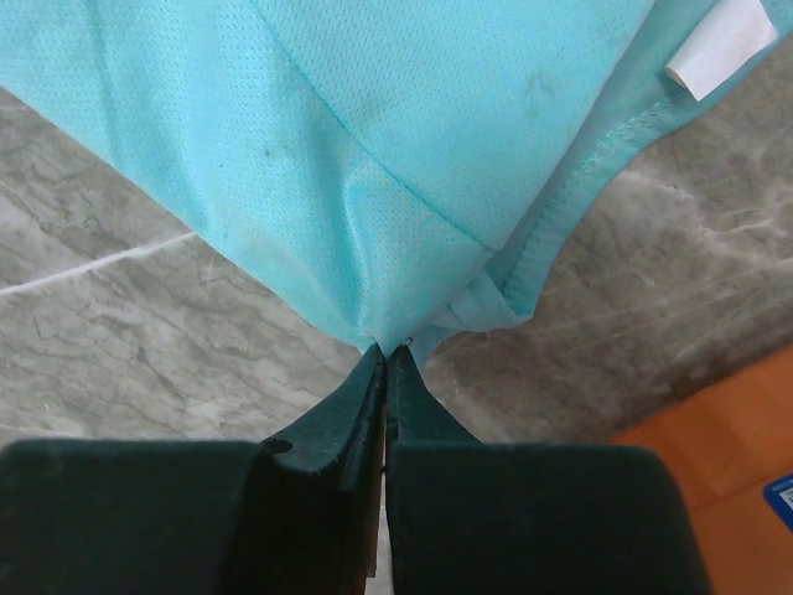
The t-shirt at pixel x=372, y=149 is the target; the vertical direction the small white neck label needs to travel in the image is down.
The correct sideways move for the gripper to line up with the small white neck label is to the right.
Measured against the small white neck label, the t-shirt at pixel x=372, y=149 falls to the left in the image.
